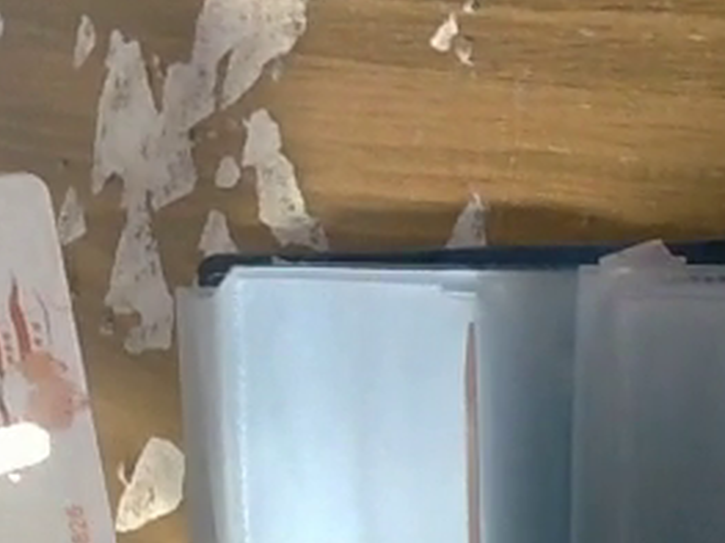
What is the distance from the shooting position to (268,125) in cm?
18.1

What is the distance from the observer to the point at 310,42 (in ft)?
0.564

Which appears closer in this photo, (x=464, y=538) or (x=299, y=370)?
(x=464, y=538)

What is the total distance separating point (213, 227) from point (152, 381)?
0.128 ft

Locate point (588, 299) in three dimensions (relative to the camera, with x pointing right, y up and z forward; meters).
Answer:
(0.024, -0.003, 0.111)

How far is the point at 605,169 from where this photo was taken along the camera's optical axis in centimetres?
12.5

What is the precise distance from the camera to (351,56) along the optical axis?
0.537 ft

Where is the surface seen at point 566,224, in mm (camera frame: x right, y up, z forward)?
(25, 6, 130)

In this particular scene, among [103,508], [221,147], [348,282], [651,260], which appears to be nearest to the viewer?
[651,260]

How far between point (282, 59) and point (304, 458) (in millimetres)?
66

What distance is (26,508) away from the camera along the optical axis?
16.4cm

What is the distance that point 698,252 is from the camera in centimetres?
11.4

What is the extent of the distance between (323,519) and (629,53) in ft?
0.235

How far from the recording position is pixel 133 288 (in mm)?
222

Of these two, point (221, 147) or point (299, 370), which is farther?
point (221, 147)

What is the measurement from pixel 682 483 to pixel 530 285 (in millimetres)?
29

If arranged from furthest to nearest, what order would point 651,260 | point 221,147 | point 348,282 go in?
point 221,147, point 348,282, point 651,260

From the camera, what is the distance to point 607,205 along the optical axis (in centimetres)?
12.5

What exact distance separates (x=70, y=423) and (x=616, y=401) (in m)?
0.088

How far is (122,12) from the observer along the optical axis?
222mm

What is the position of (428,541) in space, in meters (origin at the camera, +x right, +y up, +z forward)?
(0.008, -0.033, 0.129)

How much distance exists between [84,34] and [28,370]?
10.0cm
